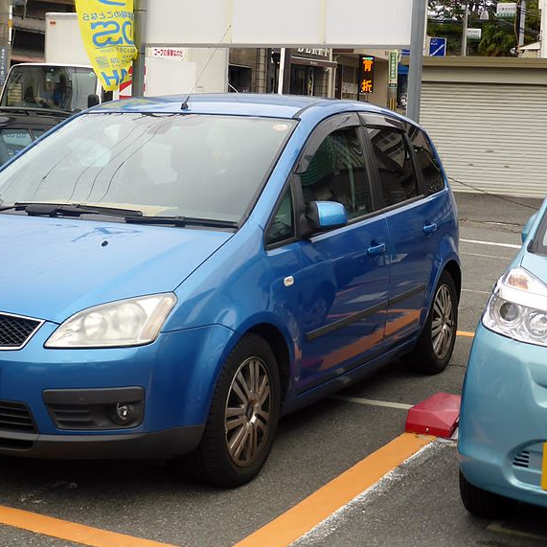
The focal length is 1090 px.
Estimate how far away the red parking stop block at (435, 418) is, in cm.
559.4
